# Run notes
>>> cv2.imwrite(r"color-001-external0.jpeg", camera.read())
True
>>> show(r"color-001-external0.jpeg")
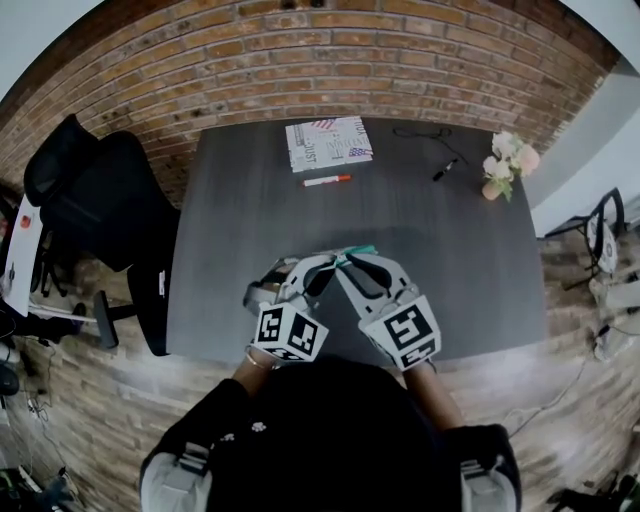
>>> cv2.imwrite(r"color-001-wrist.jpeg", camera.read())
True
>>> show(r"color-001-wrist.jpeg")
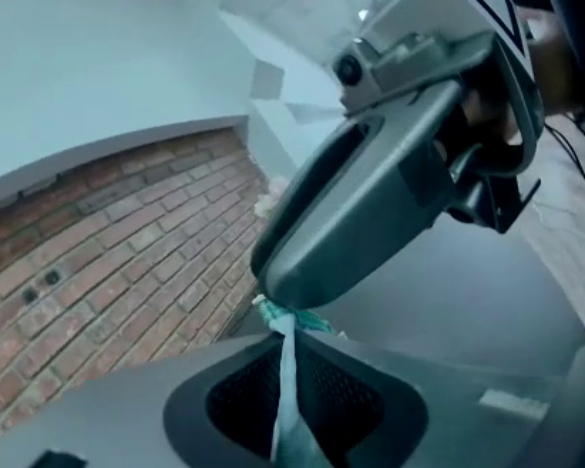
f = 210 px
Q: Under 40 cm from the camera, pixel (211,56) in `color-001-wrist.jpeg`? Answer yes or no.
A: No
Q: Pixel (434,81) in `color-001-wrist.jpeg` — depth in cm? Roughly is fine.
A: About 8 cm
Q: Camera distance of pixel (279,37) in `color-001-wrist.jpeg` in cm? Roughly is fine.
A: About 234 cm
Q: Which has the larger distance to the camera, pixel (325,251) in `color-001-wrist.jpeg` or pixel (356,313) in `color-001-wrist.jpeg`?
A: Pixel (356,313) in `color-001-wrist.jpeg`
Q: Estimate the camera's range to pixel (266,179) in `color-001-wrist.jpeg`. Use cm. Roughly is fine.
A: About 120 cm
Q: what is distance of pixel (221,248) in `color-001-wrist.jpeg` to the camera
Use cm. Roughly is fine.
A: About 80 cm
